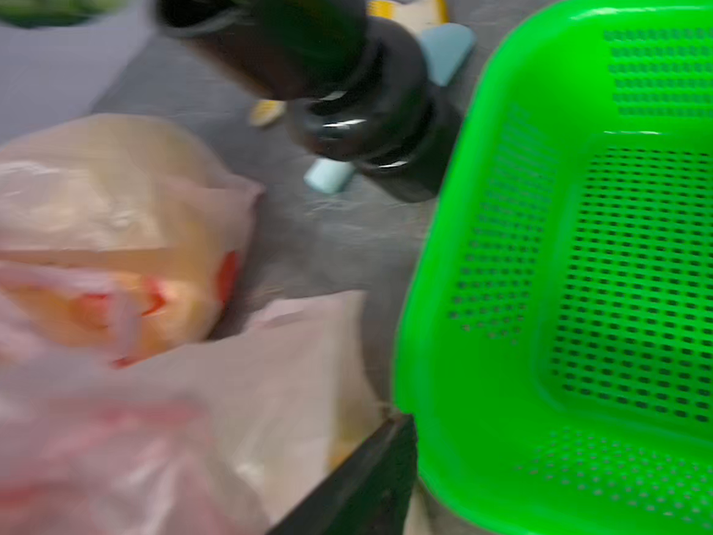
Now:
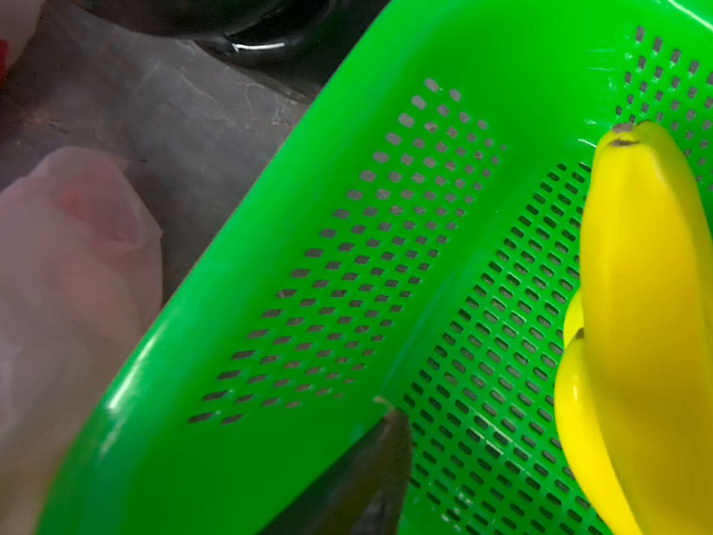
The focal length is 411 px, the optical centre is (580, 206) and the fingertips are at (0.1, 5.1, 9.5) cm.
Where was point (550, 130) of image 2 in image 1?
[581, 135]
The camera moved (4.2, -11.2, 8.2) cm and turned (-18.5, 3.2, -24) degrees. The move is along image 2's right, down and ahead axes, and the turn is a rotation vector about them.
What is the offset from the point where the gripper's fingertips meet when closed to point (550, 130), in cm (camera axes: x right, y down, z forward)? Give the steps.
In image 1: (581, 135)
Lens distortion: small
With the camera's turn undone = (581, 135) rotated by (18.5, -3.2, 24) degrees = (619, -8)
Disparity in y = -8 - 130 = -138 px
Pixels from centre = -8 - 206 = -214 px
Depth = (focal length × move down - pixels from centre × move ahead) / disparity = (411 × (-11.2) - (-214) × 8.2) / (-138) = (-4603.2 - (-1754.8)) / (-138) = -2848.4 / (-138) = 20.6 cm
Right of the camera ≈ -1.5 cm
Down from the camera ≈ -3.6 cm
Offset = (right, down, depth) - fingertips = (-1.5, -3.6, 20.6) - (0.1, 5.1, 9.5) = (-1.6, -8.7, 11.1) cm
Between the fingers? no
